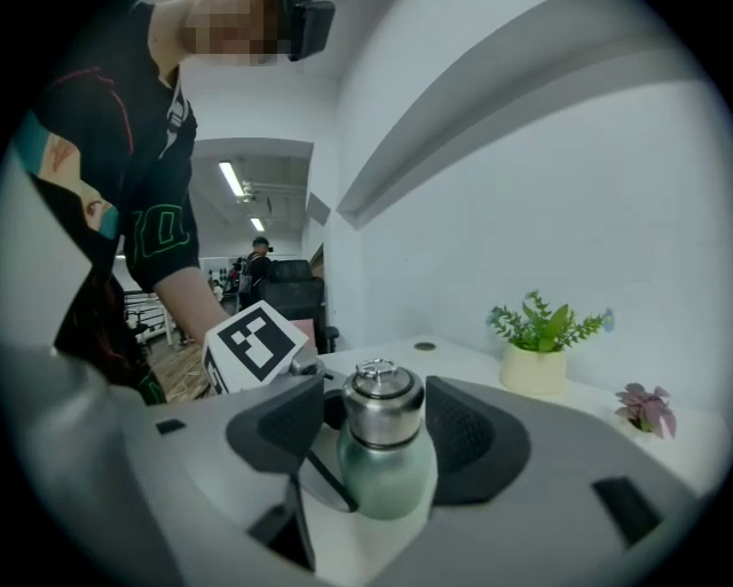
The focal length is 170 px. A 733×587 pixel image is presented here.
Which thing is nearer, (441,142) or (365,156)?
(441,142)

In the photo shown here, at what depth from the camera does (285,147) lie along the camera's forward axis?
1.091 metres

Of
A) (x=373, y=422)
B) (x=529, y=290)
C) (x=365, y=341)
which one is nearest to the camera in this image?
(x=373, y=422)

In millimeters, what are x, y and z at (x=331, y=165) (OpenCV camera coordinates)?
(-309, -945, 1116)

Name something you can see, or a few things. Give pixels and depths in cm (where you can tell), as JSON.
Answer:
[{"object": "lid", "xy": [383, 401], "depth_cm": 8.8}, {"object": "pink plant", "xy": [646, 408]}]

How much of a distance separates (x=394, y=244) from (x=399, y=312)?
12.66 inches

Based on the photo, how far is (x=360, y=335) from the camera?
4.058 feet

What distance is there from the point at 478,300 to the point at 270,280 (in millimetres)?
1345

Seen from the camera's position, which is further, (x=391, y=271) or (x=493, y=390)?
(x=391, y=271)

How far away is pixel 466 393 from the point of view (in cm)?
6.6

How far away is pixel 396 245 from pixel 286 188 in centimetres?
298.8

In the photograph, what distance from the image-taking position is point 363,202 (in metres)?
1.063

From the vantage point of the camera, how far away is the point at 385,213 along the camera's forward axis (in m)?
0.856

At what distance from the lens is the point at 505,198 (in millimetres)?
329

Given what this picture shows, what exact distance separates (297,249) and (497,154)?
4.453 metres

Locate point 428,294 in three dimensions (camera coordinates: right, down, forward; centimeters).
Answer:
(20.6, 1.0, 61.6)

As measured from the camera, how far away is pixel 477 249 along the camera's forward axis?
42.6cm

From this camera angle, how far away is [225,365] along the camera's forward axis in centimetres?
10.2
